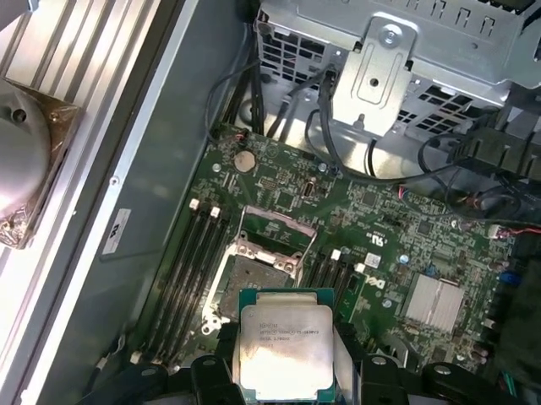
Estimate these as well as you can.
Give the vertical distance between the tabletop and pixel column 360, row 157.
It's 0.000m up.
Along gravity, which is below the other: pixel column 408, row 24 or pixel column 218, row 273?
It's pixel column 218, row 273.
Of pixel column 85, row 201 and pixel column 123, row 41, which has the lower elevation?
It's pixel column 123, row 41.
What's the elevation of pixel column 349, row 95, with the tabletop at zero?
It's 0.097m up.
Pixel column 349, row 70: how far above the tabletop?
Its height is 0.097m.
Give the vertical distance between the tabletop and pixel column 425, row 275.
It's 0.018m up.
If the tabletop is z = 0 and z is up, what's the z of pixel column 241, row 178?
Its height is 0.018m.
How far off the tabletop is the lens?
The camera is at 0.334m.
